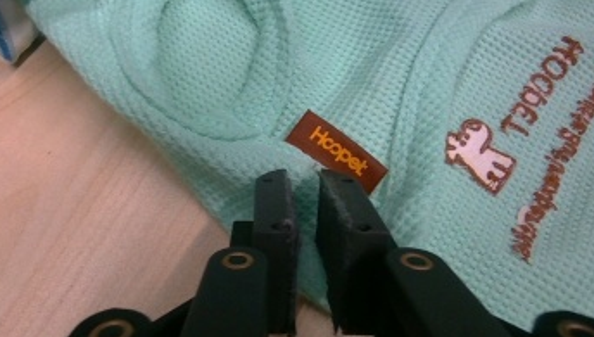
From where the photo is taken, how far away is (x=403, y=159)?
0.334 feet

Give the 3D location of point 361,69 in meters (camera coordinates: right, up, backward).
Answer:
(0.019, 0.029, -0.114)

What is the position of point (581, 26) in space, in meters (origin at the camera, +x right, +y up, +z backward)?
(0.106, 0.053, -0.149)

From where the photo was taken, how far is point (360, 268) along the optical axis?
75 mm

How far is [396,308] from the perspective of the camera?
0.211 ft

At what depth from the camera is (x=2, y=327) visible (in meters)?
0.096

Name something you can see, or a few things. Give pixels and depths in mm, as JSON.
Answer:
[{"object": "orange-brown label", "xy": [337, 152], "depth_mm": 97}]

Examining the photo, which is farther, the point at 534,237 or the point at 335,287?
the point at 534,237

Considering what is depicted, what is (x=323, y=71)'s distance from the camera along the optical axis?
4.50 inches

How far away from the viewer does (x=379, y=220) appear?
0.255 feet

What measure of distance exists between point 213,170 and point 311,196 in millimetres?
25

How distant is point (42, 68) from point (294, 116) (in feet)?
0.299

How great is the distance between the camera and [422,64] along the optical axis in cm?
11.2

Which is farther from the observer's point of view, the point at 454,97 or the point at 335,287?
the point at 454,97

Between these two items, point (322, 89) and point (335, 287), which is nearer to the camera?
point (335, 287)

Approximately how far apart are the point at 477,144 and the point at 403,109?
0.099 ft

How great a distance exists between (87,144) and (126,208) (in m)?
0.026

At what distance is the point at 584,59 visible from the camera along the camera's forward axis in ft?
0.469
